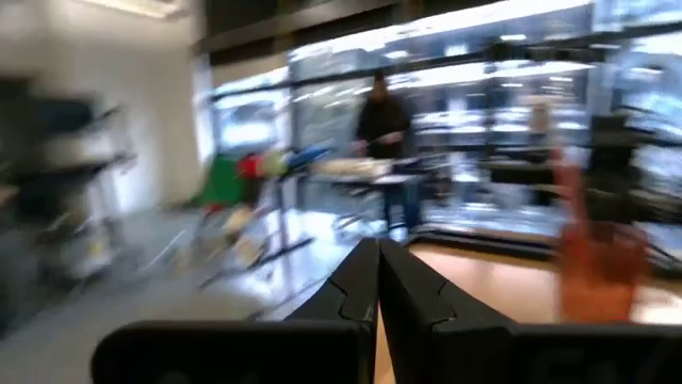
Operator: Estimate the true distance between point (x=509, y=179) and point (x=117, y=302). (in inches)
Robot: A string stretched from point (x=509, y=179) to point (x=117, y=302) would measure 108 in.
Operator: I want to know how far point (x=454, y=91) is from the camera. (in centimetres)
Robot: From where the picture was taken, point (x=454, y=91) is about 342 cm away.
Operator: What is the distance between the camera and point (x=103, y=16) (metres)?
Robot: Relative to the camera, point (x=103, y=16) sits at a depth of 4.04 m.
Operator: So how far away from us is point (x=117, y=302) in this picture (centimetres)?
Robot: Seen from the camera, point (x=117, y=302) lies at a depth of 252 cm.
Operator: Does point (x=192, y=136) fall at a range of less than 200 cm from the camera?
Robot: nope
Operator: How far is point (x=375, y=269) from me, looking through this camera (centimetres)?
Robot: Point (x=375, y=269) has a depth from the camera of 8 cm.
